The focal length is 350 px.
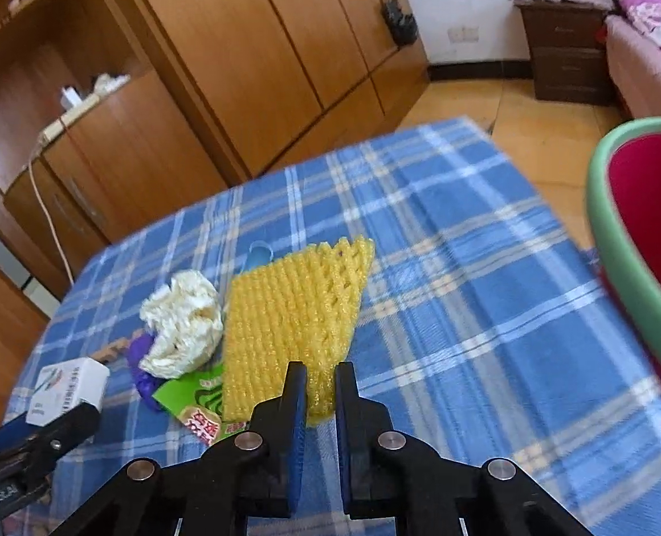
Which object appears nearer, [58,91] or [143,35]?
[143,35]

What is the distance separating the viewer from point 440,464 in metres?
0.065

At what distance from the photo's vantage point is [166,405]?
17.3cm

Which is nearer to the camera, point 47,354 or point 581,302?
point 581,302

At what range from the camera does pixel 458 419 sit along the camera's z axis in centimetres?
14.5

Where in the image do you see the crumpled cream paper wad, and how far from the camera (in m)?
(183, 325), 0.197 m

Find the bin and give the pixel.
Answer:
[633, 290]

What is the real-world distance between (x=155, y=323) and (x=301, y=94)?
3.234ft

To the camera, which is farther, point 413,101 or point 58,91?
point 413,101

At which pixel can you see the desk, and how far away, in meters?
[473,301], 0.186 meters

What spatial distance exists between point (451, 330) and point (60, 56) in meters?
1.310

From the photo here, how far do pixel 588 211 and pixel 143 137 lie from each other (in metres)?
0.852

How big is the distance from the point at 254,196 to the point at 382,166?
0.466 ft

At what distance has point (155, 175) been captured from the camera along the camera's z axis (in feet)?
2.489

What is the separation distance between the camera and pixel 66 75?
77.9 centimetres

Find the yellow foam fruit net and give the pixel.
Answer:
(294, 325)

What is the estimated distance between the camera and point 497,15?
139.4 cm

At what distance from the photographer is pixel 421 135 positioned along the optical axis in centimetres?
34.4

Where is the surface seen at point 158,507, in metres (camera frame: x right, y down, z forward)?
(-0.036, 0.049, 0.054)

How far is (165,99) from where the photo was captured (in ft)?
2.375

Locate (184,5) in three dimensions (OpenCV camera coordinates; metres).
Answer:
(-0.346, -0.639, 0.622)

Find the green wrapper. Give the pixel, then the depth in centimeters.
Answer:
(195, 395), 19.1 centimeters
